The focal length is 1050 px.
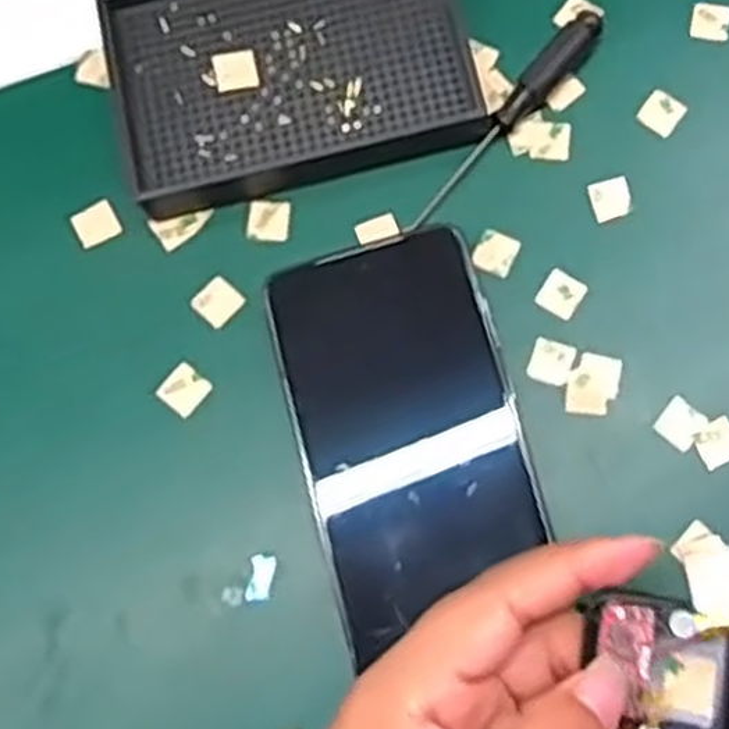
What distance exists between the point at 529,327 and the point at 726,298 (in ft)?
0.252

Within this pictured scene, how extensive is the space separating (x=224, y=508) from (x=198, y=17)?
0.192 meters

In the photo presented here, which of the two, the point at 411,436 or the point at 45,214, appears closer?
the point at 411,436

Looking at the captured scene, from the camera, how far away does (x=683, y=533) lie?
0.374 meters

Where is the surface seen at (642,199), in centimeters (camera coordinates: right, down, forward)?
(10.8, -6.4, 39.8)

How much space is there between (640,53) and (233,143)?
16.5 cm

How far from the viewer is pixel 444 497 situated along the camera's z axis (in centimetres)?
37.9

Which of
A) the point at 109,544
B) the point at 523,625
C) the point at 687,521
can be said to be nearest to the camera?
the point at 523,625

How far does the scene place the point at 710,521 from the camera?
0.372 metres

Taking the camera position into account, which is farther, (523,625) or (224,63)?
(224,63)

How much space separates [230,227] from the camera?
1.410ft

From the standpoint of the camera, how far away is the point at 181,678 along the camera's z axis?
39.9cm

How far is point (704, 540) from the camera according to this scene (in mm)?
371

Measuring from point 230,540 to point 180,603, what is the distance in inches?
1.08

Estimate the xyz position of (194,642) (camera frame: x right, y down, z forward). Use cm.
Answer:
(-5.7, 9.7, 40.0)

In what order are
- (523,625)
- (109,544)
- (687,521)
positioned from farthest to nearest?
(109,544) → (687,521) → (523,625)

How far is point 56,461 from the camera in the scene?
0.428m

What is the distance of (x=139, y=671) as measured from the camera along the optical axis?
0.403 meters

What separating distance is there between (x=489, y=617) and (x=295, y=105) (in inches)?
8.69

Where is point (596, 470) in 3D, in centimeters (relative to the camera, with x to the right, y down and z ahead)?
(8.5, 3.9, 38.2)

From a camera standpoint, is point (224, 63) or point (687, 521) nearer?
point (687, 521)

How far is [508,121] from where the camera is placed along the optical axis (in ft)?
1.334

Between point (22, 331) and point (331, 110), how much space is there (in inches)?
5.75
